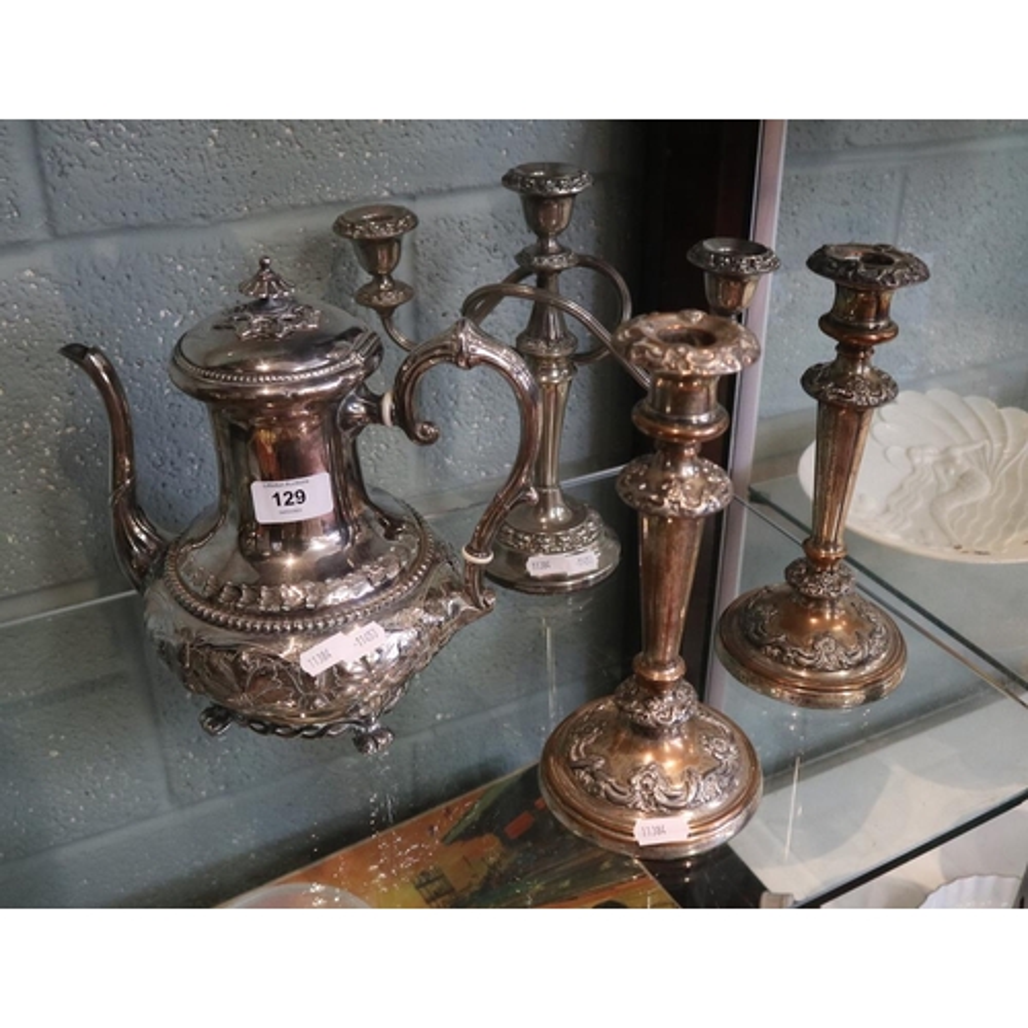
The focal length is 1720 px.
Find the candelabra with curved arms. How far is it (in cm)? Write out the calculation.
Position in the image: (549, 352)
Edge pixels: (504, 175), (574, 591)
Span in the image = sqrt((574 - 504)^2 + (591 - 175)^2) = 422 px
True span ≈ 25.3 cm
Distance = focal length * true span / span in the image = 1720 * 25.3 / 422 = 103.1 cm
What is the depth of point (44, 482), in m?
1.001
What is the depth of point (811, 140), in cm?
110.4
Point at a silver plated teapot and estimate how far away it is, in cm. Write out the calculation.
Position in the image: (305, 521)
Edge pixels: (268, 262), (305, 735)
Span in the image = sqrt((305 - 268)^2 + (735 - 262)^2) = 474 px
True span ≈ 24.7 cm
Distance = focal length * true span / span in the image = 1720 * 24.7 / 474 = 89.6 cm
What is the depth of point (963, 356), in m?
1.272
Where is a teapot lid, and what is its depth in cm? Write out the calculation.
Position in the image: (274, 346)
Edge pixels: (173, 354), (377, 338)
Span in the image = sqrt((377 - 173)^2 + (354 - 338)^2) = 205 px
True span ≈ 10.2 cm
Distance = focal length * true span / span in the image = 1720 * 10.2 / 205 = 85.6 cm
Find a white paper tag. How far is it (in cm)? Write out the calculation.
Position in the image: (344, 648)
Edge pixels: (301, 665), (385, 632)
Span in the image = sqrt((385 - 301)^2 + (665 - 632)^2) = 90 px
True span ≈ 4.7 cm
Distance = focal length * true span / span in the image = 1720 * 4.7 / 90 = 89.8 cm
